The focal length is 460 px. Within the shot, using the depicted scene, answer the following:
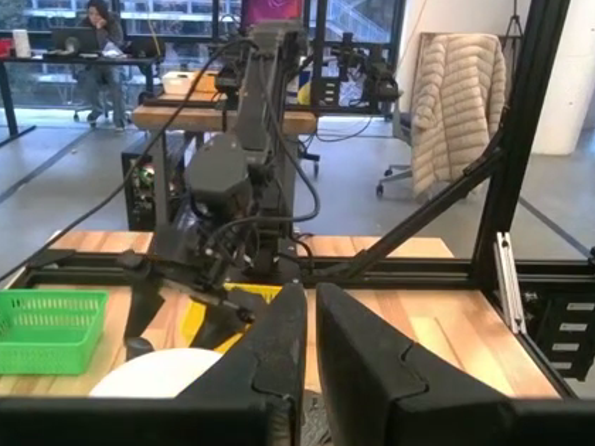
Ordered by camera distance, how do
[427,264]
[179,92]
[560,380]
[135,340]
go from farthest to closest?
[179,92] > [427,264] > [560,380] > [135,340]

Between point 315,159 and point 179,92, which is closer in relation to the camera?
point 179,92

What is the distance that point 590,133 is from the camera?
462.1 centimetres

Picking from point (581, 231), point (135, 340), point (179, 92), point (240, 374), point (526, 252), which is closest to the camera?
point (240, 374)

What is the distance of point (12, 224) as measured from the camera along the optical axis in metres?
2.625

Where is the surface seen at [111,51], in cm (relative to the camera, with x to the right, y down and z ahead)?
(-152.8, -140.4, 366.0)

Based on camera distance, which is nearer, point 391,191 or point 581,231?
point 581,231

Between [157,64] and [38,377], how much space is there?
3.537 metres

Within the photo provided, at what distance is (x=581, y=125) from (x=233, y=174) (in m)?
4.589

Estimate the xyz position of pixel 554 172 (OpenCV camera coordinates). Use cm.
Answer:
(218.3, -43.5, 400.0)

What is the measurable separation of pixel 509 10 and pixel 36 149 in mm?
4138

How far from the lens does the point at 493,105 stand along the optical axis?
296.9cm

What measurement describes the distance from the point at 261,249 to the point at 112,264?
258mm

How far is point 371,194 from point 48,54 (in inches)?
107.98

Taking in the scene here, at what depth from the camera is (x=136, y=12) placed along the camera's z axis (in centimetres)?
385.3

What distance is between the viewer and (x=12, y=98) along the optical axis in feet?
13.299

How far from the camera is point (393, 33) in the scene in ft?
12.949

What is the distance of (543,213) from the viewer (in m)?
3.189

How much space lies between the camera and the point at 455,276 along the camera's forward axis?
77.5cm

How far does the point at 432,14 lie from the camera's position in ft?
12.440

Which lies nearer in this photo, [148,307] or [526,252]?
[148,307]

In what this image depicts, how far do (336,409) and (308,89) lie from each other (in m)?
2.176

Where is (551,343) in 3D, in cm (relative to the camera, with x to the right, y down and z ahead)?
(43.8, 20.8, 81.2)
